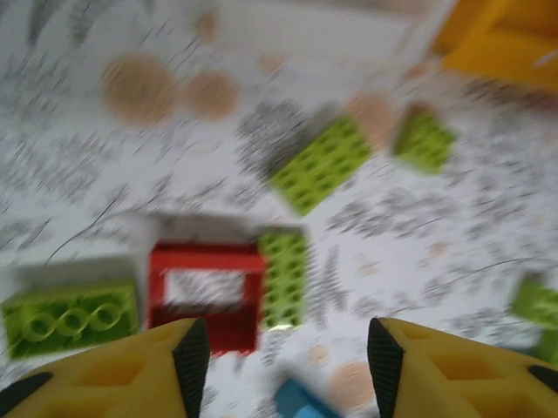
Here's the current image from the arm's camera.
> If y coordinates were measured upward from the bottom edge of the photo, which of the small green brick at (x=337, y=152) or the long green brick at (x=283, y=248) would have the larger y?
The small green brick.
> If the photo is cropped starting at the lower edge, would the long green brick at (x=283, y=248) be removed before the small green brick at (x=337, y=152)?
Yes.
